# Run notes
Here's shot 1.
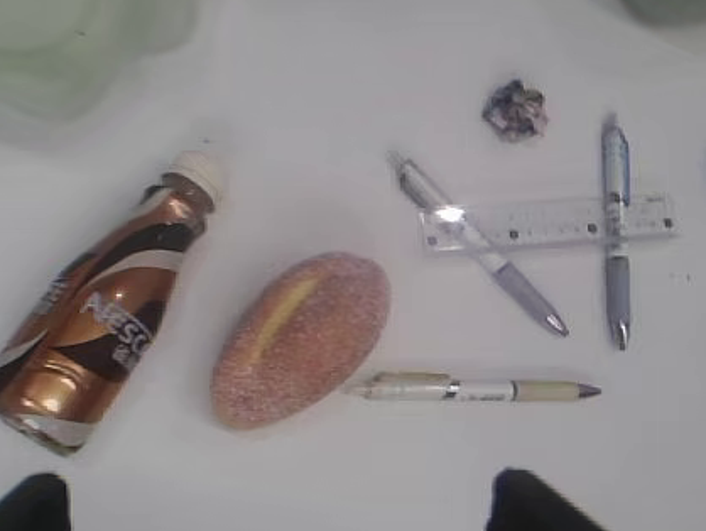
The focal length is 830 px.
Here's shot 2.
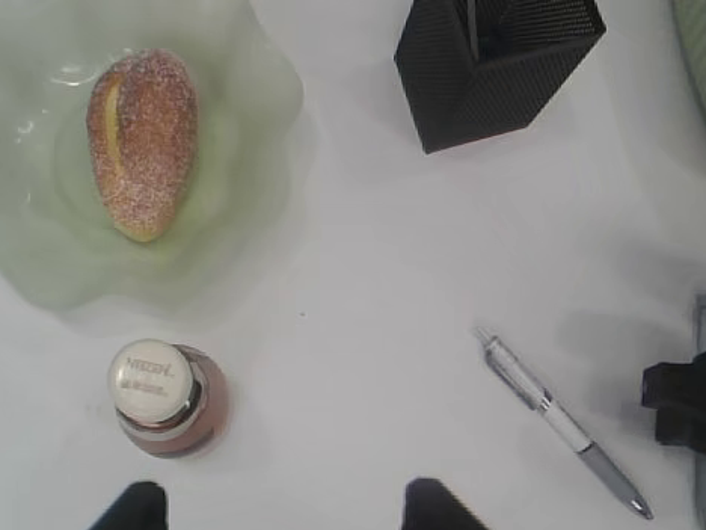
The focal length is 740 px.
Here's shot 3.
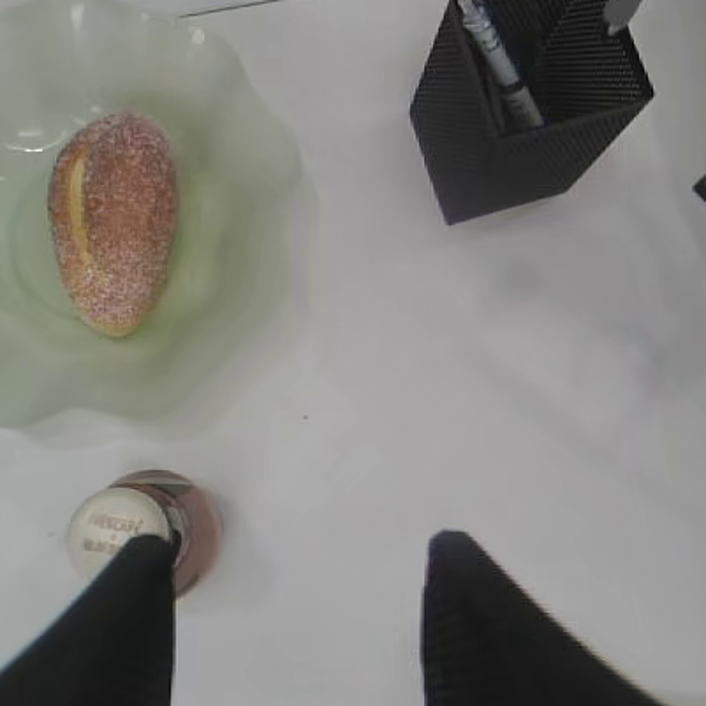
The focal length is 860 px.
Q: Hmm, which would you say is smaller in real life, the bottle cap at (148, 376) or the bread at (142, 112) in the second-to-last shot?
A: The bottle cap.
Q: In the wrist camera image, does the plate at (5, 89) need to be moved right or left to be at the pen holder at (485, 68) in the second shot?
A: Right.
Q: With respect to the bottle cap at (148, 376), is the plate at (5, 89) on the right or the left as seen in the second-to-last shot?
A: Left.
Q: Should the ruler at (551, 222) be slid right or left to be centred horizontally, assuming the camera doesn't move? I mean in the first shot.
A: Left.
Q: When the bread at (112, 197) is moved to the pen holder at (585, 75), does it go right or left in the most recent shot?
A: Right.
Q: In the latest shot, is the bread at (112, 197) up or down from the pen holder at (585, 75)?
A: Down.
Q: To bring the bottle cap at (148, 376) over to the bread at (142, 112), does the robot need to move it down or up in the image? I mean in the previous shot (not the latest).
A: Up.
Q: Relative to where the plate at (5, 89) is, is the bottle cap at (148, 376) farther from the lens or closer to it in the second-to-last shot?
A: Closer.
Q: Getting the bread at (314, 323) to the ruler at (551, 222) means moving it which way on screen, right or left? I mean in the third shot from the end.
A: Right.
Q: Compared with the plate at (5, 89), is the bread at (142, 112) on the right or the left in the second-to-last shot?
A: Right.
